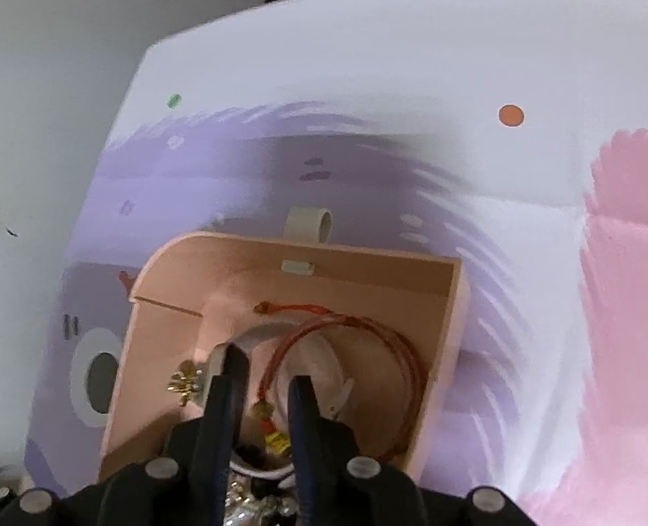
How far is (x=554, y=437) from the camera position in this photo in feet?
0.425

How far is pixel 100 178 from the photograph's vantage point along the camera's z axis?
0.963ft

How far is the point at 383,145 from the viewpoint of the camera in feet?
0.642

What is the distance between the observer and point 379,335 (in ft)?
0.531

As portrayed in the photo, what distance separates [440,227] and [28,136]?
29.96 inches

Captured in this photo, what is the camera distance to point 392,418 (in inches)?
6.08

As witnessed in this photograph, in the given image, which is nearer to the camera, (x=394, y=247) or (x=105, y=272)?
(x=394, y=247)

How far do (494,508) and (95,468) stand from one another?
0.807 ft

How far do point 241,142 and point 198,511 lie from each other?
0.209 m

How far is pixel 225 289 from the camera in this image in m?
0.204

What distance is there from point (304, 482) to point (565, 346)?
0.380 feet

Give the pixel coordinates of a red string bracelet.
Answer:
[394, 349]

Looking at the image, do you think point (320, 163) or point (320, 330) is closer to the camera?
point (320, 330)

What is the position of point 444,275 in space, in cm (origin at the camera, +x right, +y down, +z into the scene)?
(3.9, 0.4, 13.0)

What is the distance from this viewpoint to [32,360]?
64.6cm

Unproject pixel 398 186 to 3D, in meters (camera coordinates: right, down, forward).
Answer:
(0.034, -0.035, 0.186)

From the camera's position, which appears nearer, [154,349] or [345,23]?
[154,349]

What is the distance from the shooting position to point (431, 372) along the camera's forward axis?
11.2 cm
